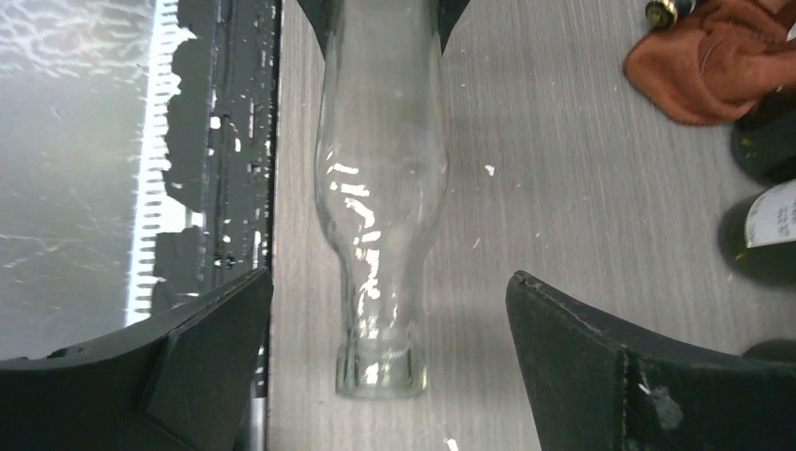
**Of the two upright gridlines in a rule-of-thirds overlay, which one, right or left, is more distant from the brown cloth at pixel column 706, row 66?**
Left

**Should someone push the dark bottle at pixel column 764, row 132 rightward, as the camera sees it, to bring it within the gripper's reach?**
No

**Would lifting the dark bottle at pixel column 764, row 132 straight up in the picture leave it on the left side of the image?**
No

